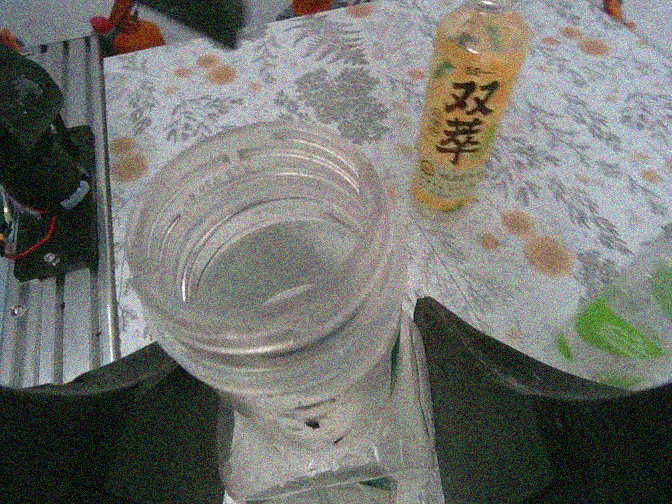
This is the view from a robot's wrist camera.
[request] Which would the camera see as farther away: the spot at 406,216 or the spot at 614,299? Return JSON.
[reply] {"answer": "spot at 406,216"}
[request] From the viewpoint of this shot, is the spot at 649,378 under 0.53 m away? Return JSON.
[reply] {"answer": true}
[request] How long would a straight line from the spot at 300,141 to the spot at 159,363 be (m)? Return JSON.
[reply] {"answer_m": 0.056}
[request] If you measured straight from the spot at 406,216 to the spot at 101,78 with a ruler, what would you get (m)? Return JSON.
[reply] {"answer_m": 0.453}
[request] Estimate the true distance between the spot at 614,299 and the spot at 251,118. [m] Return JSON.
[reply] {"answer_m": 0.409}
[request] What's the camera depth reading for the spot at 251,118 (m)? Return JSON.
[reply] {"answer_m": 0.490}
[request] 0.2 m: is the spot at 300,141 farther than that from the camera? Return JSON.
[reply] {"answer": false}
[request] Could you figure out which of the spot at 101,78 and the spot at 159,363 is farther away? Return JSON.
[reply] {"answer": "spot at 101,78"}
